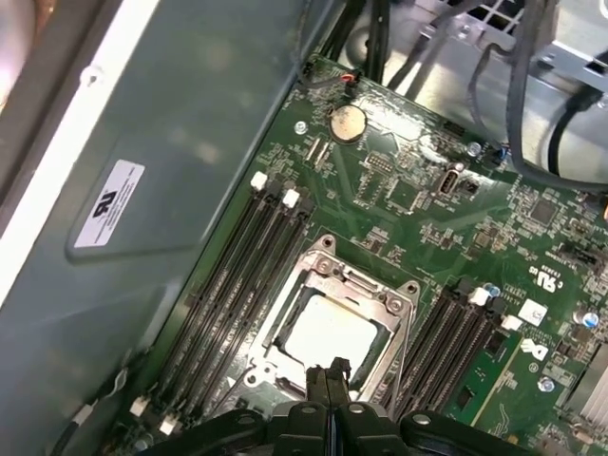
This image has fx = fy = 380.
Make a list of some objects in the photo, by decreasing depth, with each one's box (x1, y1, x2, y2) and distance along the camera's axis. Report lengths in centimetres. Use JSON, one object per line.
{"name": "black cable", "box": [320, 0, 365, 61], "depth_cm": 23.9}
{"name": "black cable", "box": [364, 0, 390, 84], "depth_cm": 23.1}
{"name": "black cable", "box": [388, 0, 484, 90], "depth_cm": 22.8}
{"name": "black cable", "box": [466, 43, 511, 150], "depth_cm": 22.8}
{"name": "black RAM slot", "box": [185, 211, 290, 413], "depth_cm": 22.6}
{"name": "black RAM slot", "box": [167, 186, 280, 406], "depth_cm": 22.4}
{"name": "black RAM slot", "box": [196, 204, 312, 416], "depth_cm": 22.3}
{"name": "green motherboard", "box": [133, 79, 608, 456], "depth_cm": 22.1}
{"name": "black cable", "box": [547, 50, 608, 176], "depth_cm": 21.5}
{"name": "black RAM slot", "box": [381, 294, 451, 408], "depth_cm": 21.5}
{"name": "black cable", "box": [294, 0, 346, 89], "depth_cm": 20.7}
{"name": "black cable", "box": [506, 0, 608, 193], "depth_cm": 14.9}

